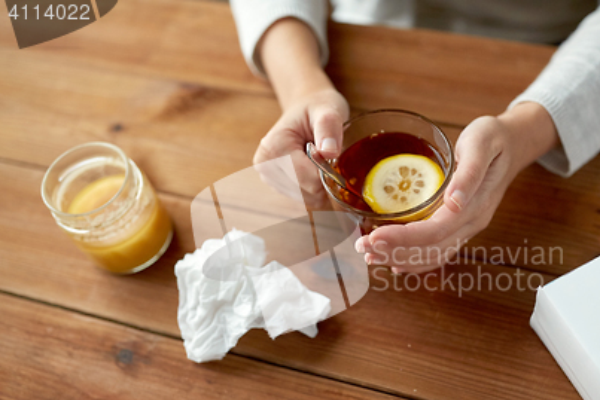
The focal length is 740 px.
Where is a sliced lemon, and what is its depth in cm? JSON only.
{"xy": [401, 183], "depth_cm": 49.1}
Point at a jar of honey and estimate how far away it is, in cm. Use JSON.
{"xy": [107, 207], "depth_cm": 51.1}
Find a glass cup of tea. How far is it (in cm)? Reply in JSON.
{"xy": [389, 168], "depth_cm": 49.9}
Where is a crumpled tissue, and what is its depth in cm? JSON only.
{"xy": [240, 296], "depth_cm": 51.6}
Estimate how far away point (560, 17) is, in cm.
69.4
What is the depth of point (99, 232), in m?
0.516
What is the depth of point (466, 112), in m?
0.599
